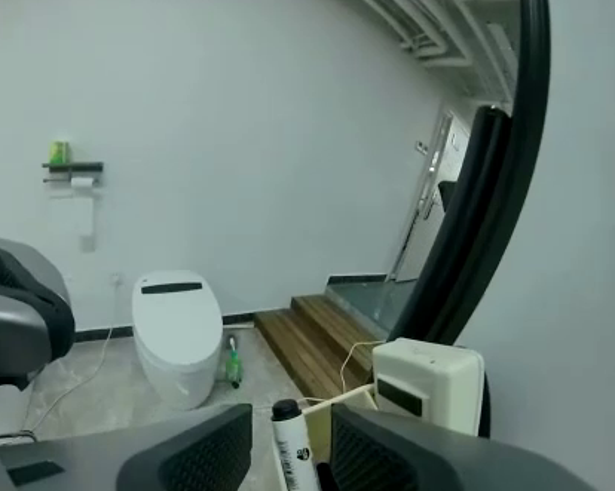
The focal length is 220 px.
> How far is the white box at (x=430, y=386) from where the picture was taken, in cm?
Roughly 7.3 centimetres.
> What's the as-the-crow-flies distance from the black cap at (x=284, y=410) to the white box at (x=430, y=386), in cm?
About 6.7 centimetres.
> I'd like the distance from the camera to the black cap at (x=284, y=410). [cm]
Roughly 8.8 centimetres.
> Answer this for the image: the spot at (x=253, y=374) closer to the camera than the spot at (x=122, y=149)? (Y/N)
N
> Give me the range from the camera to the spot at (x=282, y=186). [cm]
144.3 centimetres.
